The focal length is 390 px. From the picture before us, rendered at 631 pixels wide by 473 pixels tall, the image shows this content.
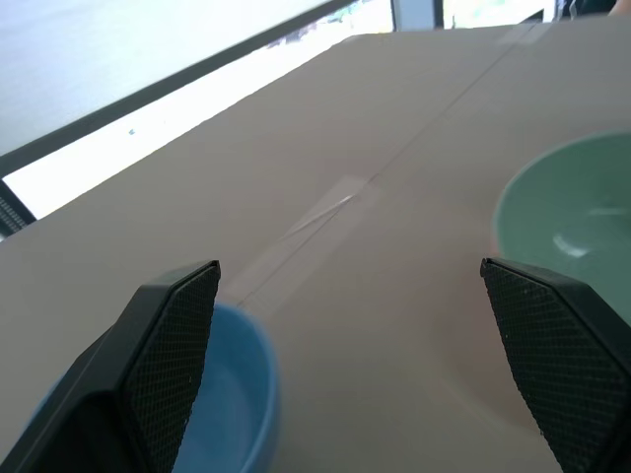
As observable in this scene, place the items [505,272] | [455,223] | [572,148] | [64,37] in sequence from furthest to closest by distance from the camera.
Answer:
[64,37], [455,223], [572,148], [505,272]

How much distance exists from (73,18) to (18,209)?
1.218ft

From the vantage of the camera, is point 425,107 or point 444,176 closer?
point 444,176

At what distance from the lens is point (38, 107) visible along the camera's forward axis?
0.704 metres

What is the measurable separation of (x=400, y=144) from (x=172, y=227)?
282mm

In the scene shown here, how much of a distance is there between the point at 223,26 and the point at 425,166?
0.746 metres

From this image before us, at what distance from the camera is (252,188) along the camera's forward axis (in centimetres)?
46.4

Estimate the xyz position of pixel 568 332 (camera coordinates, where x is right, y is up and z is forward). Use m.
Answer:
(0.046, -0.017, 0.069)

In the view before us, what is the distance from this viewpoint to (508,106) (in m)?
0.451

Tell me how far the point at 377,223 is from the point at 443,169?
0.097 m

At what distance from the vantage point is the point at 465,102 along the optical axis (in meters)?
0.491

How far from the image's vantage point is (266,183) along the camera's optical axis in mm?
465

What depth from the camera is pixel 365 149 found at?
46.4 cm

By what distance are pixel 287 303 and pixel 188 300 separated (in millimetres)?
228

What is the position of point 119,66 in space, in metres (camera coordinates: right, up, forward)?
(-0.395, 0.349, 0.776)

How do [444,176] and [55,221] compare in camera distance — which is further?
[55,221]

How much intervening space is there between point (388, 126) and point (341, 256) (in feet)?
0.784

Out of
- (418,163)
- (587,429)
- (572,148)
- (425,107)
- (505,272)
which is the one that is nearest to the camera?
(587,429)

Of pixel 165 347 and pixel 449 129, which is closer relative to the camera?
pixel 165 347

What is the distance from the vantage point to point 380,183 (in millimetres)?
399

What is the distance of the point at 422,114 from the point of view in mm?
496

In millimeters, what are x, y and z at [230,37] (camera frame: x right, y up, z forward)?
(-206, 487, 934)

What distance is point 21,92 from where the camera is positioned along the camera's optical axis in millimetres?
680
